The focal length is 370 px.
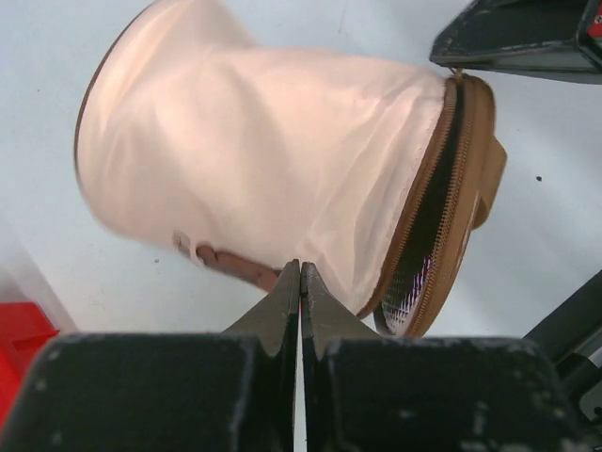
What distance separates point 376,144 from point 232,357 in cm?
14.8

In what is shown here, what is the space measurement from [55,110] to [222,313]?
25.9 cm

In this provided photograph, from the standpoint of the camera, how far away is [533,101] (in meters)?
0.302

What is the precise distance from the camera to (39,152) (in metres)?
0.352

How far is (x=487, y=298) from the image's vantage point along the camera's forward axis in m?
0.291

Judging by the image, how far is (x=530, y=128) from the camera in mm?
300

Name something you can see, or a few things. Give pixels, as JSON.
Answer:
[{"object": "laundry bag", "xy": [273, 160]}]

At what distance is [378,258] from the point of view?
165 millimetres

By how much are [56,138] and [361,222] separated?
0.333 meters

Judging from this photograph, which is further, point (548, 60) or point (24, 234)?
point (24, 234)

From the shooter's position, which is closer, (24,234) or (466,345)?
(466,345)

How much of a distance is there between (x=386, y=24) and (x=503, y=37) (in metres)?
0.203

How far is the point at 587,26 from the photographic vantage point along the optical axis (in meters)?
0.115

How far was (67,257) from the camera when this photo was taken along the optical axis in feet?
1.104

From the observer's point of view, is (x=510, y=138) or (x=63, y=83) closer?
(x=510, y=138)

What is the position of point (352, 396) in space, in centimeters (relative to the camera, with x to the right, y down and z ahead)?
(0.4, 1.4, 3.0)

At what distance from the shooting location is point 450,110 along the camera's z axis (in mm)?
158

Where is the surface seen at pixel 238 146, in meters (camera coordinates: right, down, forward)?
(-0.034, -0.041, 0.192)
